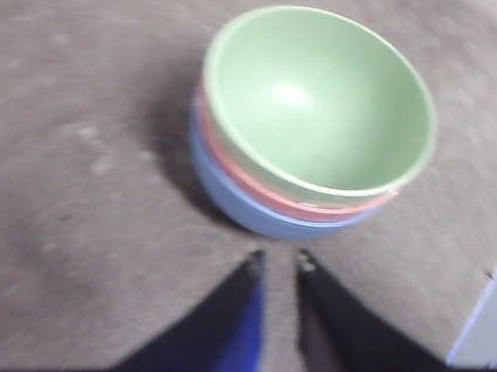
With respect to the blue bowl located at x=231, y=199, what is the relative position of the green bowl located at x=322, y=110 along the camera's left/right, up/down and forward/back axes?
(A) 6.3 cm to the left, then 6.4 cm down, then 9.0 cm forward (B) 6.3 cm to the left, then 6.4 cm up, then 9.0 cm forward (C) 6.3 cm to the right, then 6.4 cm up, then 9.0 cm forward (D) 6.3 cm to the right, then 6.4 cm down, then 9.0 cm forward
C
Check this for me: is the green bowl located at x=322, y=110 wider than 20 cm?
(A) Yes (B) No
B
